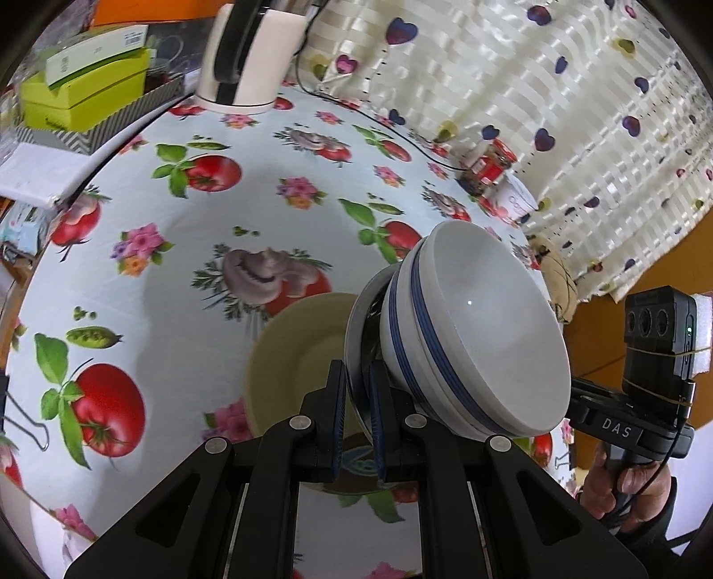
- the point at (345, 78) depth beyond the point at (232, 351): 26 centimeters
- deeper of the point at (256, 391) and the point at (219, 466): the point at (256, 391)
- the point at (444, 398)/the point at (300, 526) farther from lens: the point at (300, 526)
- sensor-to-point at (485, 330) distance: 15 centimeters
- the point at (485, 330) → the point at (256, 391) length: 14 centimeters
